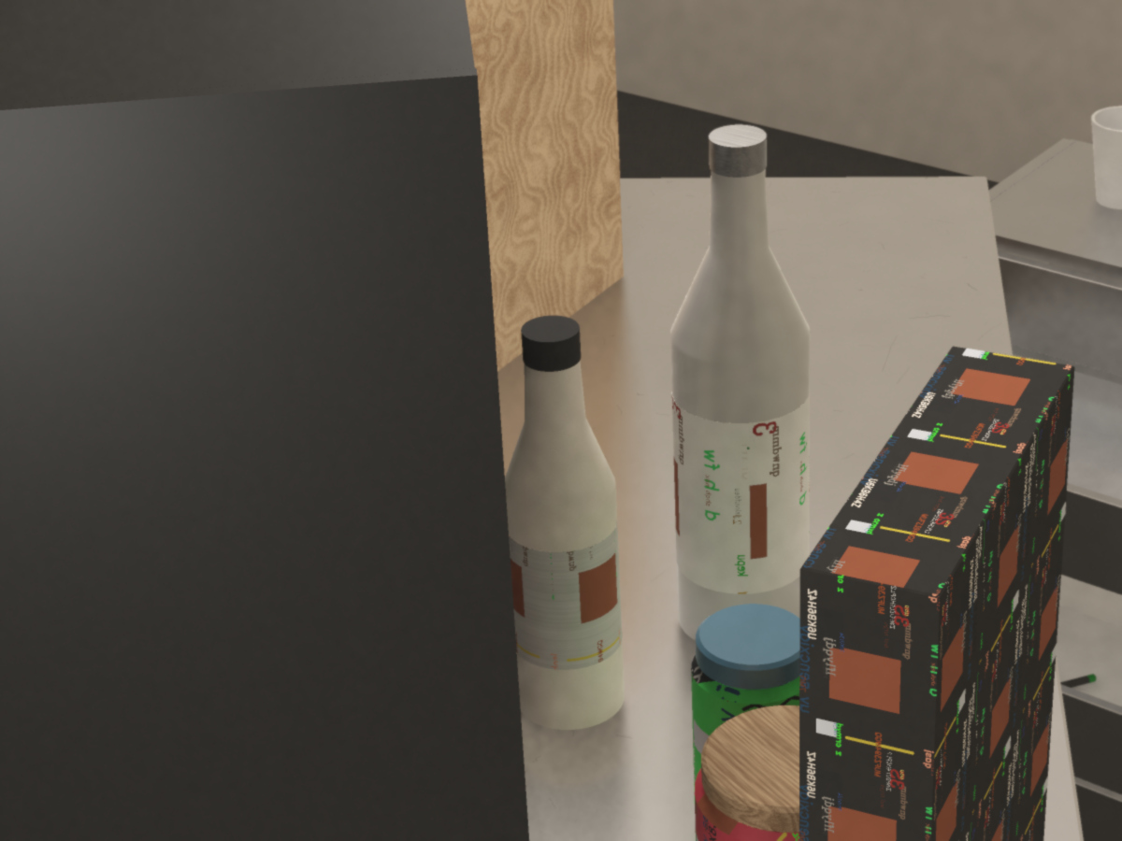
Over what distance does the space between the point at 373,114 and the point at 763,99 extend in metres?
3.399

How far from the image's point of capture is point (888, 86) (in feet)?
13.123

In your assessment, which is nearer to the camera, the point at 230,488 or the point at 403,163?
the point at 403,163

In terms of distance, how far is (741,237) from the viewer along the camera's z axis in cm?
126.6

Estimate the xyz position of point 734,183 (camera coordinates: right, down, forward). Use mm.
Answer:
(90, -123, 1252)

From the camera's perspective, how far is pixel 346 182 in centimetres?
84.5

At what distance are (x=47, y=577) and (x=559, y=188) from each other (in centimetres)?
83.4

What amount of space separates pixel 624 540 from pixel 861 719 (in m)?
0.549

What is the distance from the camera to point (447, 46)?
2.813ft

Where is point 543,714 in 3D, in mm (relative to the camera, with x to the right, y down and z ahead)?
(-9, 160, 1312)

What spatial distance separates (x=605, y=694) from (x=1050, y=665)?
285 millimetres

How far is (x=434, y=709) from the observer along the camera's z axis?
37.73 inches

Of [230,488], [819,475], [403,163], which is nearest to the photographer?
[403,163]

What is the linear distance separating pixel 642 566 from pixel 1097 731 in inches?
40.20

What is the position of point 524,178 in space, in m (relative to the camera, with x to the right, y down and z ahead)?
(-0.025, -0.167, 1.650)

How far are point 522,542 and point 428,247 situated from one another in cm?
42.3

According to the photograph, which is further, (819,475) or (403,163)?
(819,475)

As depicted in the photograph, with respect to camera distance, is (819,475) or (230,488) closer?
(230,488)

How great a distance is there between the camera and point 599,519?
4.121 feet

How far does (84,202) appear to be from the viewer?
84.1 centimetres

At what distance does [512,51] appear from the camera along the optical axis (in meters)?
1.601

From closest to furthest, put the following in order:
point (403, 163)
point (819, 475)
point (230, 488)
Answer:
point (403, 163) → point (230, 488) → point (819, 475)

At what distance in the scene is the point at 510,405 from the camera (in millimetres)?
1636
